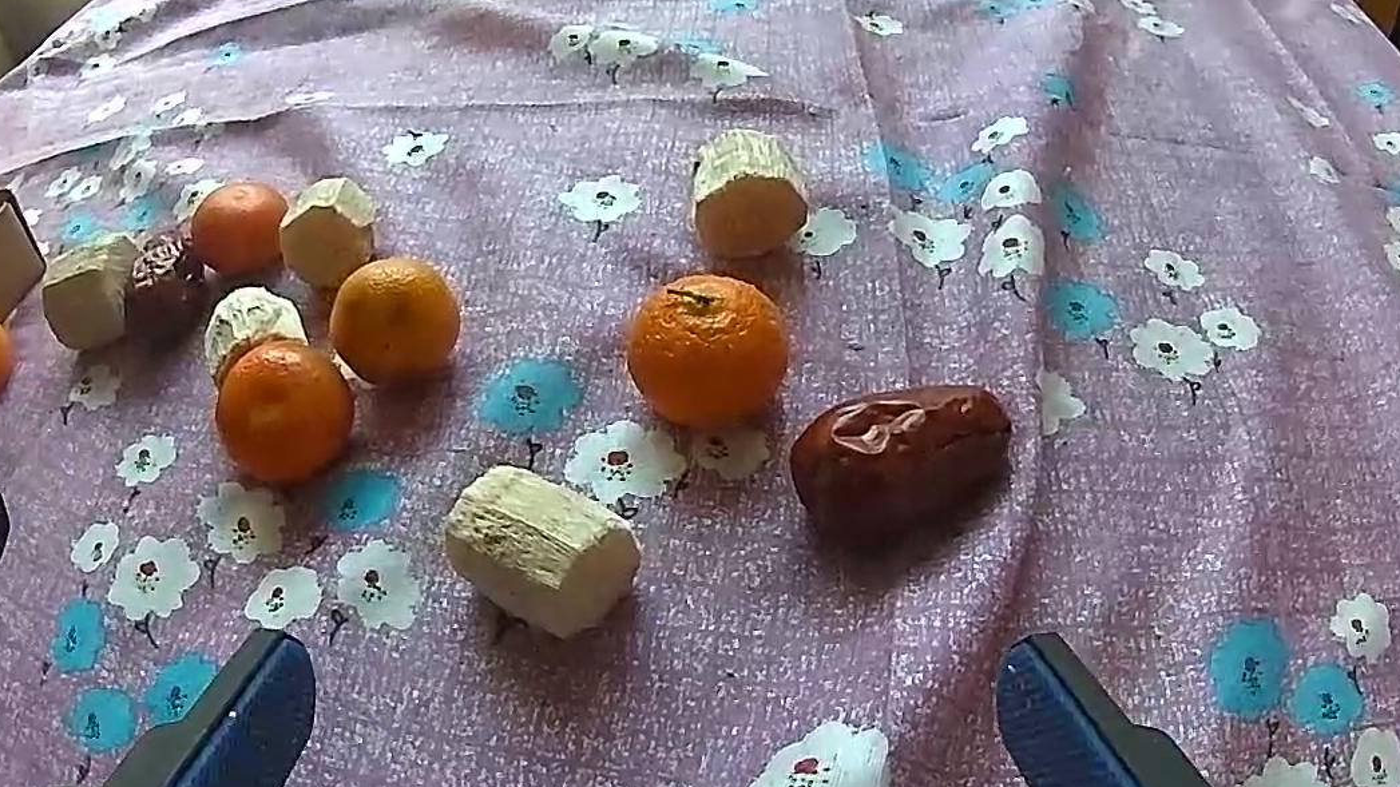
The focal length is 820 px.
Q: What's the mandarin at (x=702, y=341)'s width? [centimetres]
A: 3.6 centimetres
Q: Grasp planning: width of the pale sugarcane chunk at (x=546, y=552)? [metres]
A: 0.038 metres
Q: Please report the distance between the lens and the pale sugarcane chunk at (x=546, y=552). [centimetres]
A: 14.8 centimetres
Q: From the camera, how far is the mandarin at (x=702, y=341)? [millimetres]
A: 177 millimetres
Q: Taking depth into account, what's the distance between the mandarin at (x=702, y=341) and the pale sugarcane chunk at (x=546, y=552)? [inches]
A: 2.3 inches
